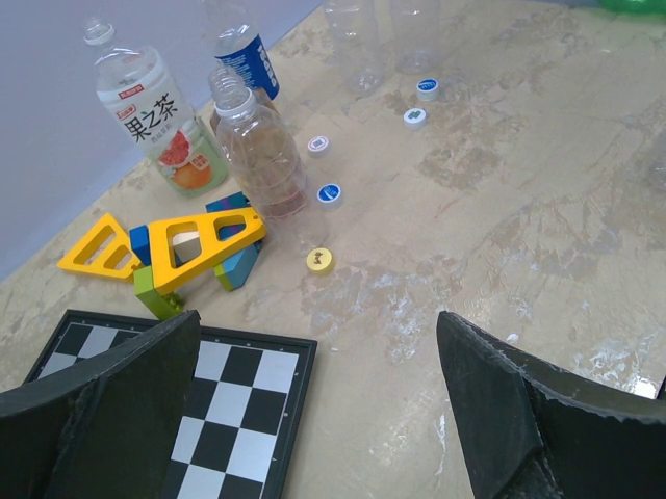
[INFO] nearest pick (the yellow cap near (319, 259), the white cap near (414, 116)): yellow cap
[INFO] width (the yellow cap near (319, 259)) (centimetres): 3.0
[INFO] depth to the bottle near (137, 88) (centimetres): 42.7
